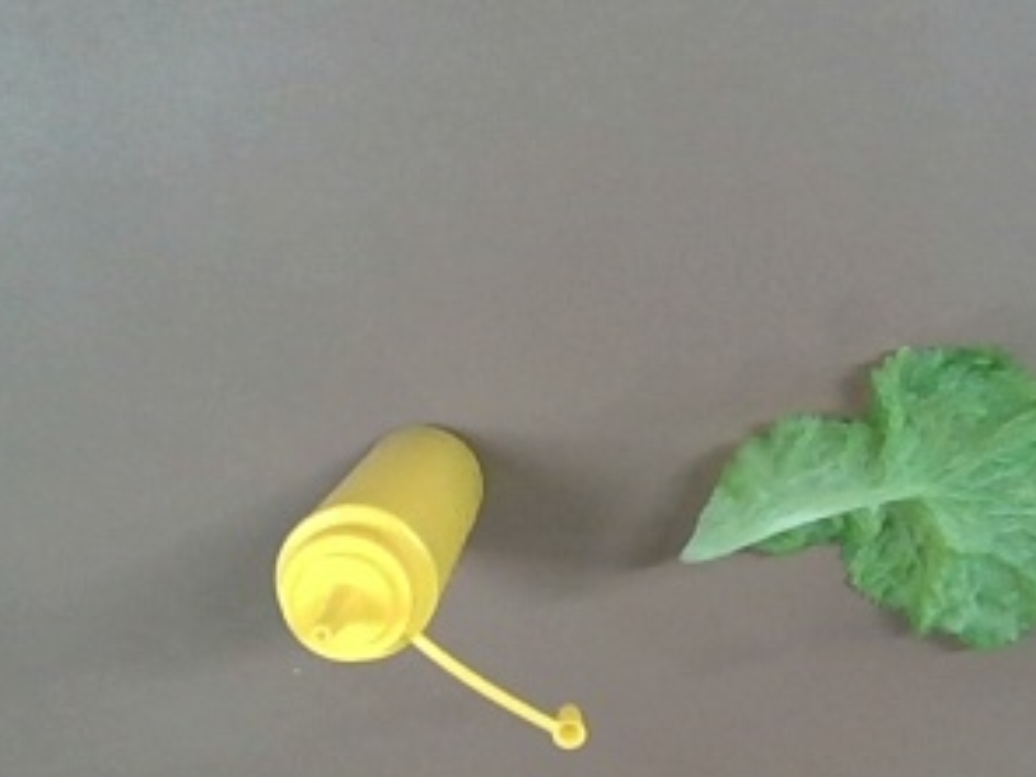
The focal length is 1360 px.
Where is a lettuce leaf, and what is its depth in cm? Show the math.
Location: (953, 484)
Edges: (879, 607), (964, 348)
Size in pixels = sqrt((964 - 879)^2 + (607 - 348)^2) = 273 px
Actual size ≈ 10.7 cm
Depth = focal length * actual size / size in pixels = 1360 * 10.7 / 273 = 53.3 cm
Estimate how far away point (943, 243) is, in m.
0.508
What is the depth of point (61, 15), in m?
0.484
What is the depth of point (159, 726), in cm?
55.4
